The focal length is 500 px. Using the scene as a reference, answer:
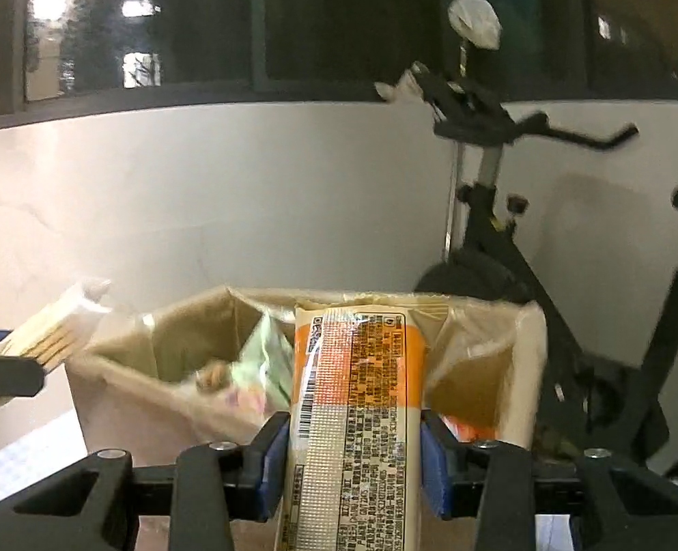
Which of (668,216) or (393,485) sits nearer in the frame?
(393,485)

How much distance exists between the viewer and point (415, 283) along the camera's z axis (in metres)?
1.597

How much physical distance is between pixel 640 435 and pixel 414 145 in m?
1.048

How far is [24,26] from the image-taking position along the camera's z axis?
3.406 feet

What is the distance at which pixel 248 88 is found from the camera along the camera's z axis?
1.363 metres

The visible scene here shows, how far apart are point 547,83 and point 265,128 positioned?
876mm

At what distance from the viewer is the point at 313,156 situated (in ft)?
4.513

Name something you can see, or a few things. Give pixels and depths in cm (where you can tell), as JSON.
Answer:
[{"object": "orange snack bar", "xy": [351, 425], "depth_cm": 11.8}, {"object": "crackers", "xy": [48, 333]}]

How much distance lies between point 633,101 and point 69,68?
1.428 metres

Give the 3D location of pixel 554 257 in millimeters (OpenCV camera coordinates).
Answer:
(609, -57, 1358)

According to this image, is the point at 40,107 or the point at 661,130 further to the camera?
the point at 40,107

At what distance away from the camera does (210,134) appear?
4.021 feet

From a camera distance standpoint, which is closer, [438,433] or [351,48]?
[438,433]

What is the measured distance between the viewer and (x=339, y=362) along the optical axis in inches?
5.23

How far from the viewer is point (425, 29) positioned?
1.611 m

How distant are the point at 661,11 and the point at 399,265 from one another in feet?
3.523

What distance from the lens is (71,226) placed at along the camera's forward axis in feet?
3.560

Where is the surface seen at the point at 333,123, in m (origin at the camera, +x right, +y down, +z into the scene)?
(-0.016, -0.426, 1.392)
